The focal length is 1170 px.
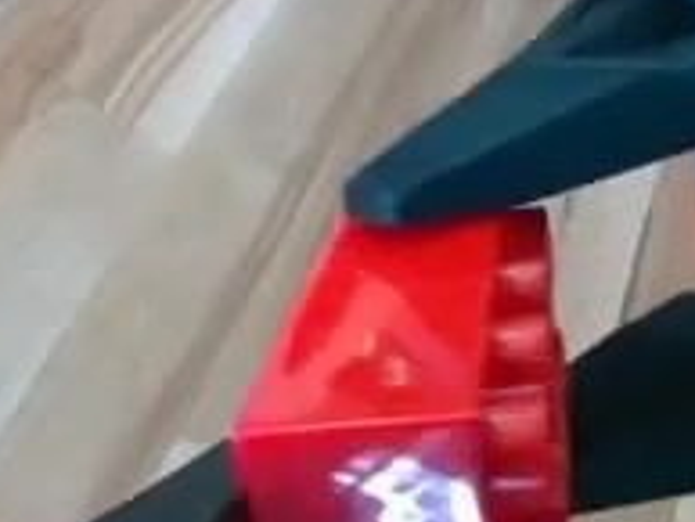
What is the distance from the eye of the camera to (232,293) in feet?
1.249

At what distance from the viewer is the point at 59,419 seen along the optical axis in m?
0.336

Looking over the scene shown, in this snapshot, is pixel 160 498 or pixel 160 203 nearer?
pixel 160 498

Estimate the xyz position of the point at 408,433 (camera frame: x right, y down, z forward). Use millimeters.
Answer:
(5, 14, 94)

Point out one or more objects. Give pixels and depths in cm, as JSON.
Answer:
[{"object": "brick", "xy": [412, 484], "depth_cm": 9.5}]

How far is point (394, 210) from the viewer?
13.8 centimetres

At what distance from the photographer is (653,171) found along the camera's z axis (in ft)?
1.658

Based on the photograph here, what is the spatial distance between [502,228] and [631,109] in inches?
1.08

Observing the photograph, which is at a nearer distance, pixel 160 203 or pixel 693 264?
pixel 160 203

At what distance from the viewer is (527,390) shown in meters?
0.102

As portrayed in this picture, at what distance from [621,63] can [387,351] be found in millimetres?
62

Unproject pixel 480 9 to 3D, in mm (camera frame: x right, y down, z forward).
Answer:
(58, -108, 500)

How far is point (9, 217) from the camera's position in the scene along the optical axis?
35.8 centimetres

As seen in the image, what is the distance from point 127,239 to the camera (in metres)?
0.373

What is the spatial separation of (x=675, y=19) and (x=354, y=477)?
0.295ft

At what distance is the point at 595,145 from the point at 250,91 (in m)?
0.287

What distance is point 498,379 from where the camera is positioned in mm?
103

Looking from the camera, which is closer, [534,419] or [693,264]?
[534,419]
